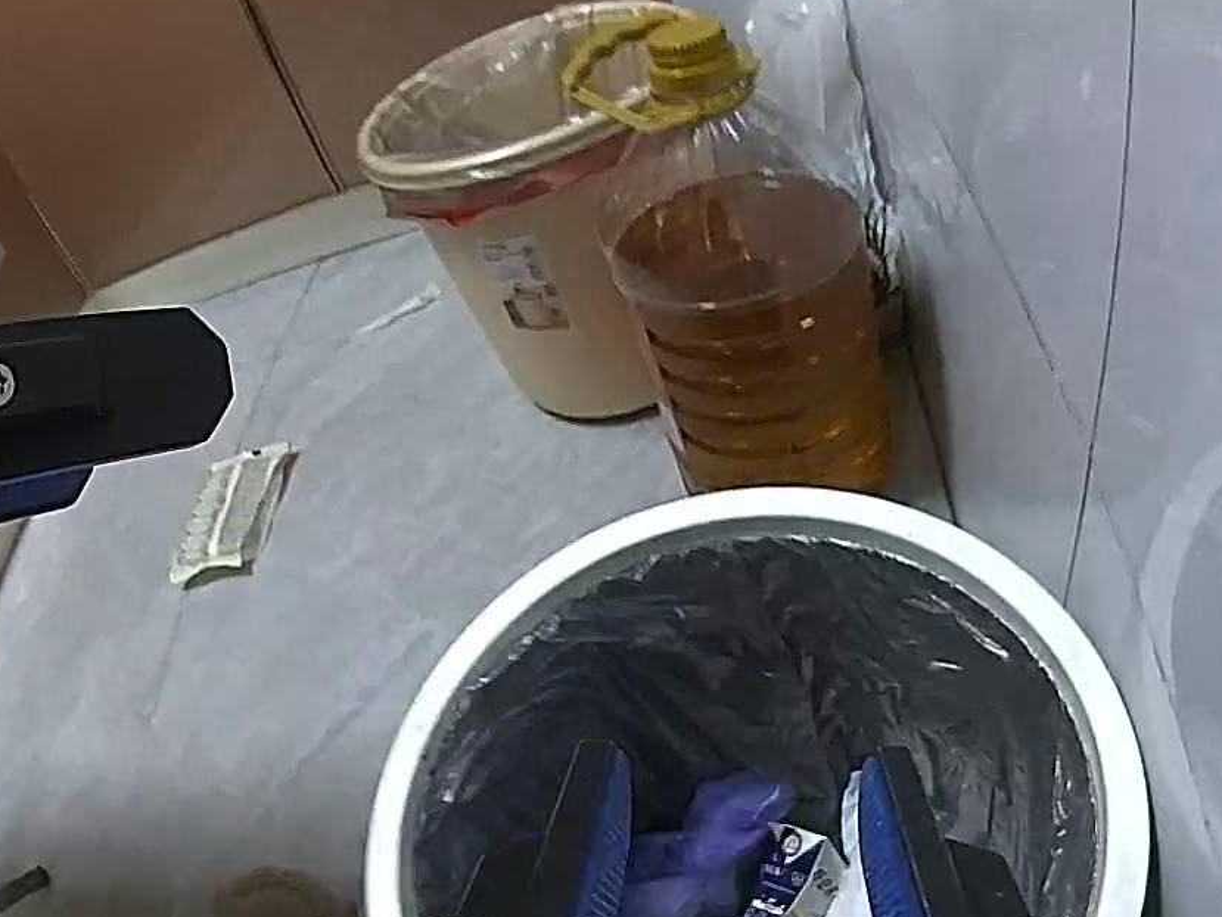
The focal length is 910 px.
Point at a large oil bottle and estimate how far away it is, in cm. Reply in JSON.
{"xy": [765, 330], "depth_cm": 49.4}
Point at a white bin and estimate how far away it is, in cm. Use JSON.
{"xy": [1109, 715], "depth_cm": 25.6}
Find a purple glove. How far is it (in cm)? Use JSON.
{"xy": [705, 841], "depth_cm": 39.3}
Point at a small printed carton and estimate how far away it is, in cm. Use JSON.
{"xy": [789, 870], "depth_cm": 39.9}
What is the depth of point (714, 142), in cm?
52.2
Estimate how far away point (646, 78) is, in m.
0.475
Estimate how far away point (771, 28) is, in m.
0.627
